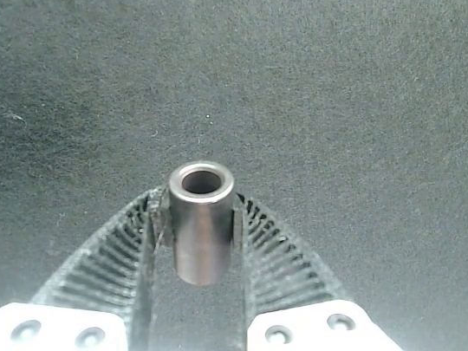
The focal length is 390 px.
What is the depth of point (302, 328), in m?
0.07
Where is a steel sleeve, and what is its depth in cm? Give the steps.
Position in the image: (200, 239)
Endpoints: (201, 161), (201, 285)
Apparent size = 285 - 161 = 124 px
Real size ≈ 4.1 cm
Depth = focal length × real size / apparent size = 390 × 4.1 / 124 = 12.9 cm
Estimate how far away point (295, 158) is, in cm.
23.2
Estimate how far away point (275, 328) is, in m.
0.07
